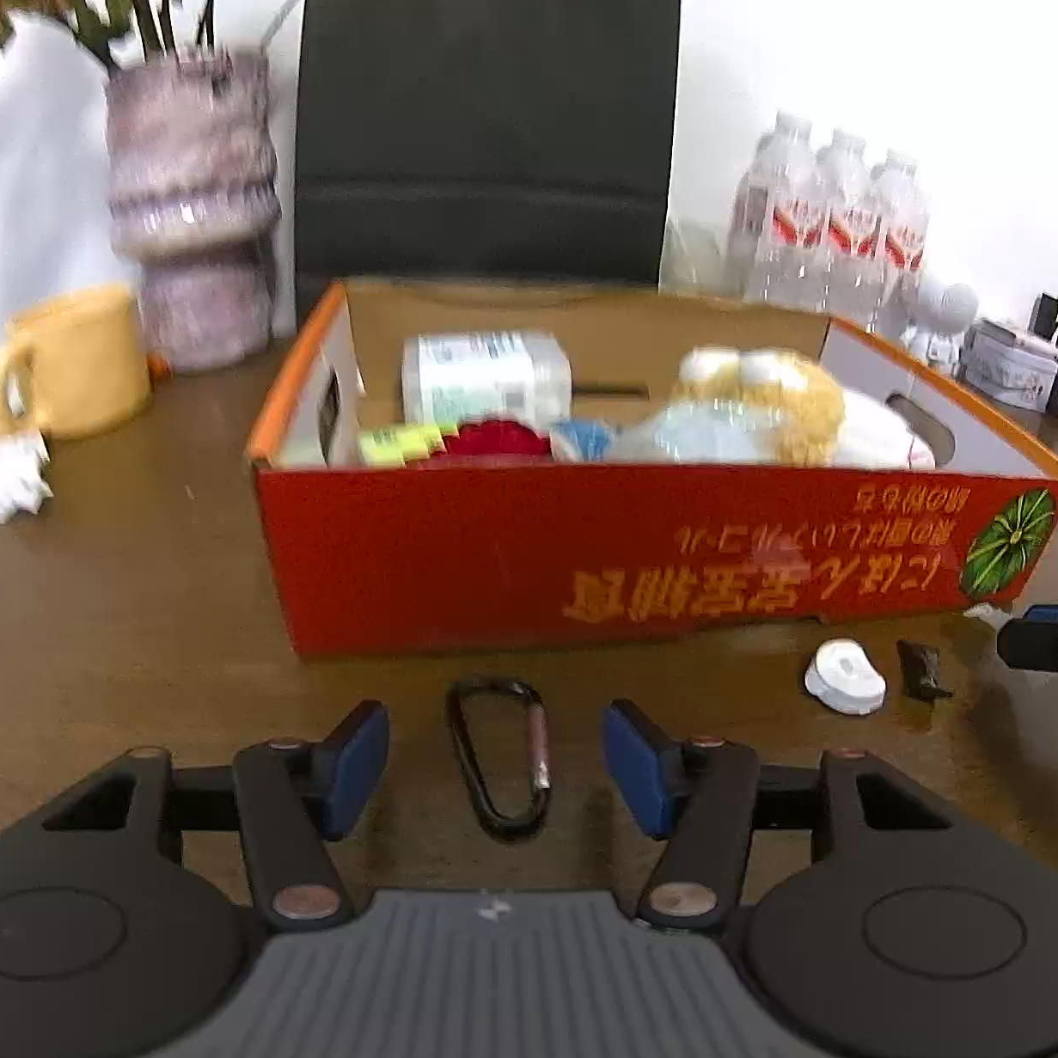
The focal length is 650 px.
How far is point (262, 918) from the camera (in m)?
0.056
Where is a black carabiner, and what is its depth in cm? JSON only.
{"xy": [507, 828], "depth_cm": 15.5}
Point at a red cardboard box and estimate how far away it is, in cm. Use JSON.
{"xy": [550, 552], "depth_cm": 18.1}
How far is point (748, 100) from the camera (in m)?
0.429
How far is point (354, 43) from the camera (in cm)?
31.1
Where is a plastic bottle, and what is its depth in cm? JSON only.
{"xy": [851, 272], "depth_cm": 47.7}
